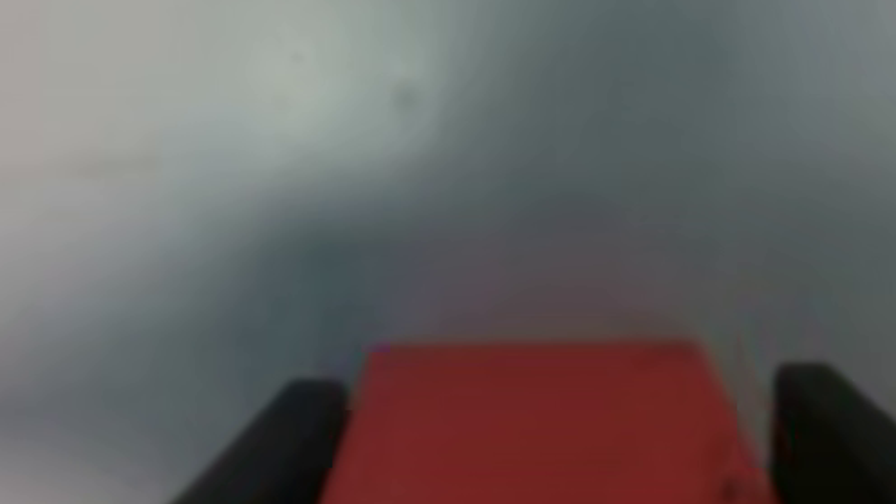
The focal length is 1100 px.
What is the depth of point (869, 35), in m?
0.13
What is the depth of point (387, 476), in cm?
10.0
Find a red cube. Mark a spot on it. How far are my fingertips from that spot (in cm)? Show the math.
Where the fingertips would meet: at (532, 425), depth ≈ 12.0 cm
Red cube: at (584, 461), depth ≈ 10.1 cm
Forward = object depth − fingertip depth = 10.1 − 12.0 = -1.9 cm
Right of the fingertips ≈ 0.4 cm
Down from the fingertips ≈ -0.1 cm
Straight-line distance = √(forward² + right² + down²) = √((-1.9)² + 0.4² + (-0.1)²) = 1.9 cm
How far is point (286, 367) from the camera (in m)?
0.14
